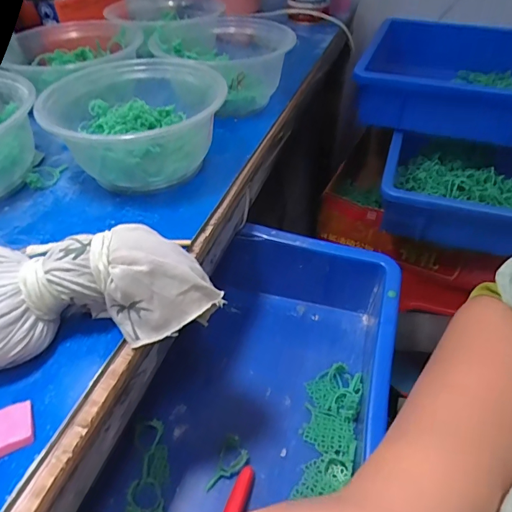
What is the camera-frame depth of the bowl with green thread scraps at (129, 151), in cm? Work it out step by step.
Edge pixels: (34, 104), (223, 103)
Physical size across the view: about 15.2 cm
Size in the image = sqrt((223 - 34)^2 + (104 - 103)^2) = 189 px
Focal length: about 430 px
Depth = focal length * physical size / size in the image = 430 * 15.2 / 189 = 34.6 cm
